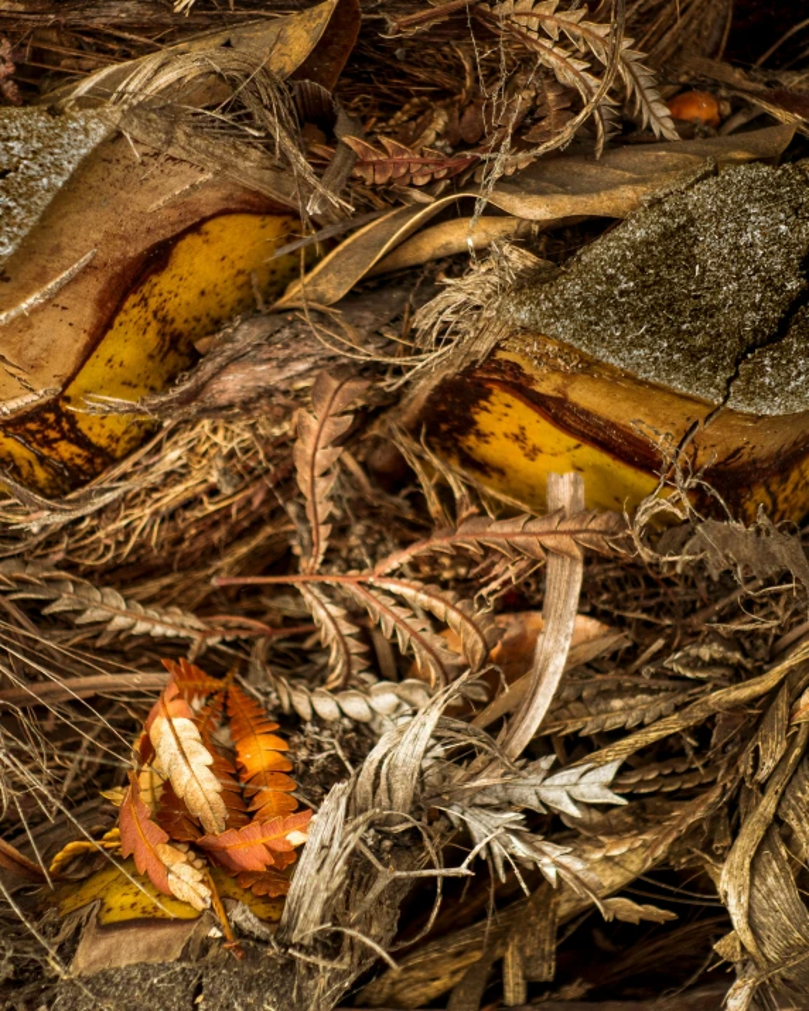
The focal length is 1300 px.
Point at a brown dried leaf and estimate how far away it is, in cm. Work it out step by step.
Location: (323, 454)
Edges: (307, 570), (333, 376)
Span in pixels = √((333 − 307)² + (570 − 376)²) = 196 px
Actual span ≈ 6.0 cm
Distance = focal length × actual span / span in pixels = 1300 × 6.0 / 196 = 39.8 cm
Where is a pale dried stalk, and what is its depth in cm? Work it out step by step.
Location: (555, 621)
Edges: (518, 757), (577, 474)
Span in pixels = √((577 − 518)² + (757 − 474)²) = 289 px
Actual span ≈ 8.7 cm
Distance = focal length × actual span / span in pixels = 1300 × 8.7 / 289 = 39.1 cm
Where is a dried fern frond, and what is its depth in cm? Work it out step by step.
Location: (516, 536)
Edges: (378, 564), (624, 528)
Span in pixels = √((624 − 378)² + (564 − 528)²) = 249 px
Actual span ≈ 7.4 cm
Distance = focal length × actual span / span in pixels = 1300 × 7.4 / 249 = 38.6 cm
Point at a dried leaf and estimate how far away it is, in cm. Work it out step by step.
Location: (539, 202)
Edges: (276, 304), (789, 130)
Span in pixels = √((789 − 276)² + (304 − 130)²) = 542 px
Actual span ≈ 16.1 cm
Distance = focal length × actual span / span in pixels = 1300 × 16.1 / 542 = 38.6 cm
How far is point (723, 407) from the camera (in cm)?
37.0
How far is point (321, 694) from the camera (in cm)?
41.3
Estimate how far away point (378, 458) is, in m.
0.44
